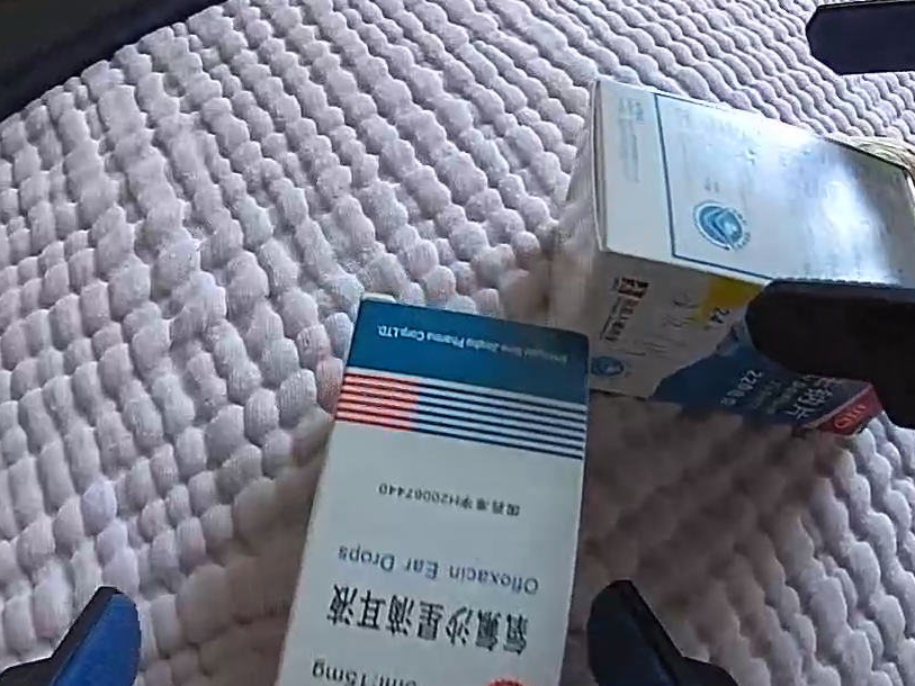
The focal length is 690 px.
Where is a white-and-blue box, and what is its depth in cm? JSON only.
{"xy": [430, 610], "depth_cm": 9.7}
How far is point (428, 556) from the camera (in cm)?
10.0
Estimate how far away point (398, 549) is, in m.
0.101
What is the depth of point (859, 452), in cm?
13.2
